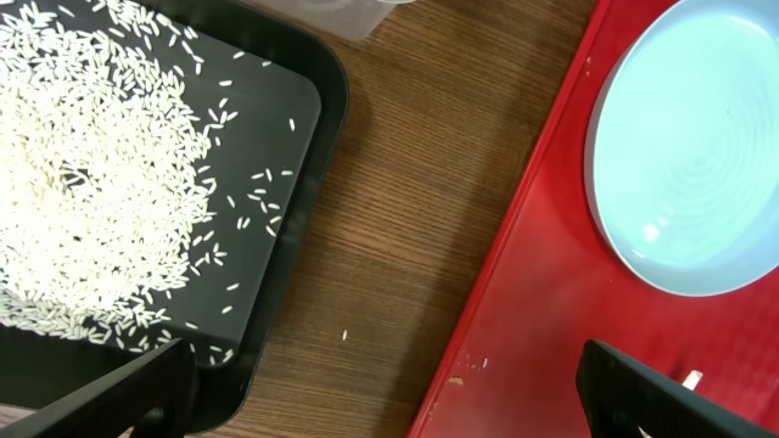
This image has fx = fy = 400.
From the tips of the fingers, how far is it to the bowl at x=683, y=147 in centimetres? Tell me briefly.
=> About 25.0 cm straight-line.
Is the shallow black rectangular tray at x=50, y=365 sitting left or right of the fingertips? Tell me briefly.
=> The shallow black rectangular tray at x=50, y=365? left.
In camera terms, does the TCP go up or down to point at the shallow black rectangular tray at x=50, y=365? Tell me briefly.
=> Nudge it down.
